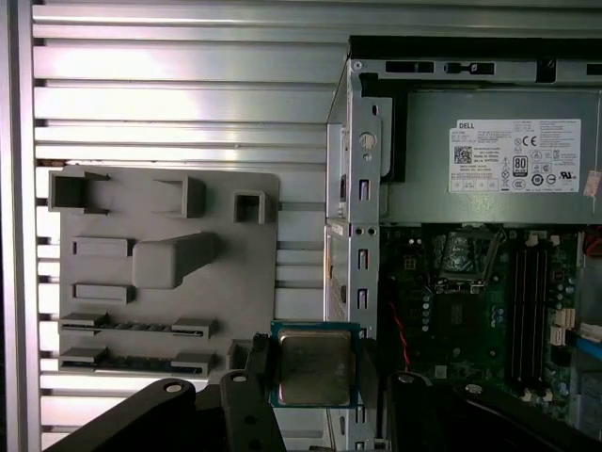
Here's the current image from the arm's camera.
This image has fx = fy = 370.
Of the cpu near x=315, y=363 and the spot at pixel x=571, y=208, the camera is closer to the cpu near x=315, y=363.
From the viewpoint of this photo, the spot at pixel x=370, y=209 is 20.4 cm away.
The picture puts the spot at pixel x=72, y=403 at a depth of 39.1 cm.
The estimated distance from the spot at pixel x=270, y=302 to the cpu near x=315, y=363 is 22.6 cm.
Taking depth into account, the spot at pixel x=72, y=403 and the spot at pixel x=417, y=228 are 40.1 cm apart.
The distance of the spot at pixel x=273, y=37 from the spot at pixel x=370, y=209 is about 25.2 cm.
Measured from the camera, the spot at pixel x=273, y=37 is 36.7 cm away.
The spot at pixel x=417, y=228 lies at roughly 36.1 cm from the camera.
